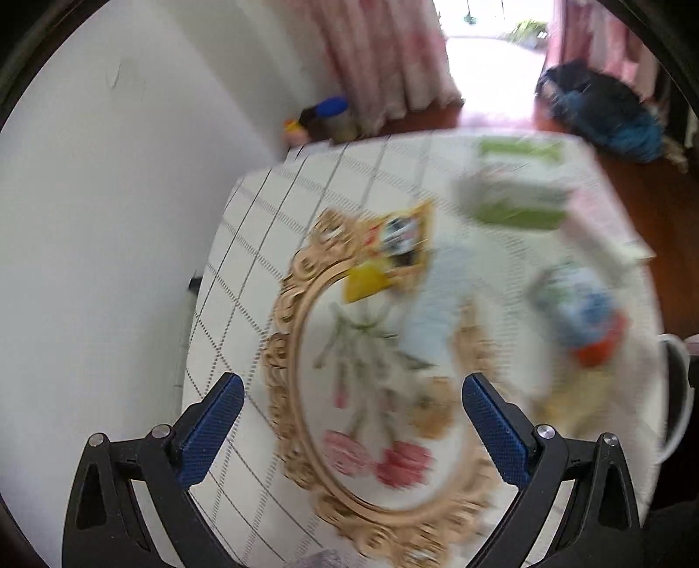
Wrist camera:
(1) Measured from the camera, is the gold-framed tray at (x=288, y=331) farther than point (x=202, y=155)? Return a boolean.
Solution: False
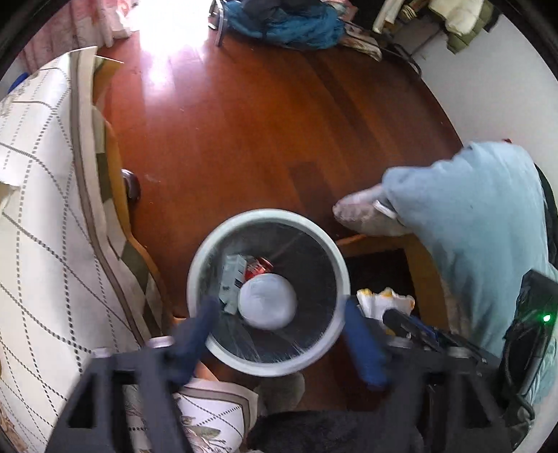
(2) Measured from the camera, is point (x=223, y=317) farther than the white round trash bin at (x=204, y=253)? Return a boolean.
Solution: True
